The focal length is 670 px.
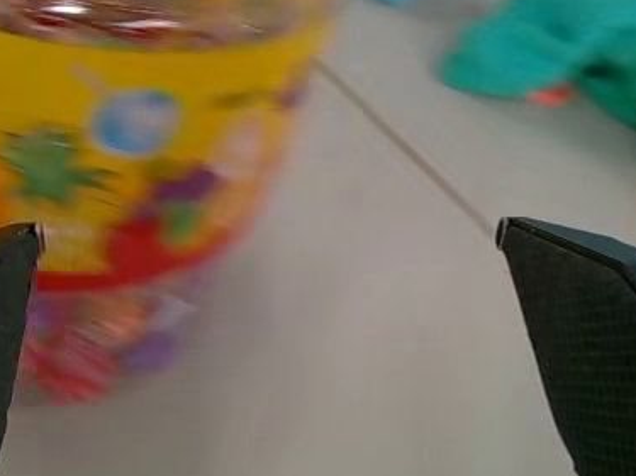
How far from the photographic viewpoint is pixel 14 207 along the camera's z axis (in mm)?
130

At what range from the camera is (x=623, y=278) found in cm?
7.8

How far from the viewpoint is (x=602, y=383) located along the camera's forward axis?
0.269 ft

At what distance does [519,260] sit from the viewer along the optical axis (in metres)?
0.104

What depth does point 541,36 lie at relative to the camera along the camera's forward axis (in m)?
0.429

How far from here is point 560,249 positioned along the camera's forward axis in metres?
0.092

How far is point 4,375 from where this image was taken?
0.277ft

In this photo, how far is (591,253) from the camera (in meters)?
0.085

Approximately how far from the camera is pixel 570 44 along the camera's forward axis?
0.429 metres
